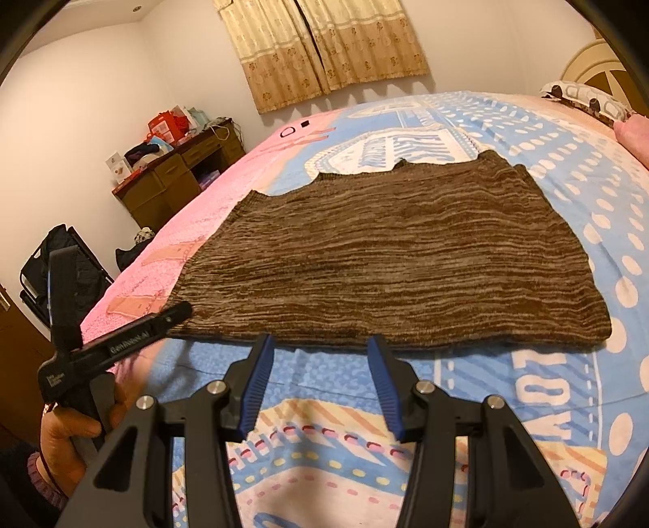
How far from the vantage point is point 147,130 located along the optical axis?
153.3cm

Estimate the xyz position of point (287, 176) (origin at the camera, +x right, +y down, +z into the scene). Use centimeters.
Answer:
(-5.5, -18.6, 42.9)

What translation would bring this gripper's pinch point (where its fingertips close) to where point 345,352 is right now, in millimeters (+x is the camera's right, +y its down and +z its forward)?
(17, 12, 27)

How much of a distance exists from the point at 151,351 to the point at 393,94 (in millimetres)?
2199

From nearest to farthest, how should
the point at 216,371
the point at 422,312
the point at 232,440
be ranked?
the point at 232,440, the point at 422,312, the point at 216,371

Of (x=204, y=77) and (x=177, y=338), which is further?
(x=204, y=77)

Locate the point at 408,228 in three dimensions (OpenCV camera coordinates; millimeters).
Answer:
(77, -42, 197)

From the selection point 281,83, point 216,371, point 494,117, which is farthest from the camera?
point 281,83

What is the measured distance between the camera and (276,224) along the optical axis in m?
0.285

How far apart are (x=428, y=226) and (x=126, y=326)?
0.248m

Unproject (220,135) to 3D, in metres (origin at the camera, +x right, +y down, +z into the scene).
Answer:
(-0.838, -1.224, 1.780)

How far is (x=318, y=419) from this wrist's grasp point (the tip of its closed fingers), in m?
0.046

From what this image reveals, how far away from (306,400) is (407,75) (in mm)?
2151

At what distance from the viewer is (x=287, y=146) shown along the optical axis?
65.6cm

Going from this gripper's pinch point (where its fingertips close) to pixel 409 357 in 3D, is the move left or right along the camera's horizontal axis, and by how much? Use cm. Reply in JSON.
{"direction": "right", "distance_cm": 5.5}

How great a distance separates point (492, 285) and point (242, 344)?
19.0cm

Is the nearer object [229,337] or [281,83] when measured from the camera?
[229,337]

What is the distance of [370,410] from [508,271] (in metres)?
0.131

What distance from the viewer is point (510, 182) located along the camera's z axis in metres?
0.184

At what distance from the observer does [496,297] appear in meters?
0.129

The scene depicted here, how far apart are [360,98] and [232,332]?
2.135 metres

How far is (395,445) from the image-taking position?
0.346 ft

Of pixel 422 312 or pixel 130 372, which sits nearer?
pixel 422 312

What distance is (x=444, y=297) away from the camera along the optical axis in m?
0.146

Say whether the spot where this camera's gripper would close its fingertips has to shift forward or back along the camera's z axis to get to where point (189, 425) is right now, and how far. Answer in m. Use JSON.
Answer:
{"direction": "back", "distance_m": 0.074}

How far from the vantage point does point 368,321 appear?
6.12 inches

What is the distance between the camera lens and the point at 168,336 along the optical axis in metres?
0.219
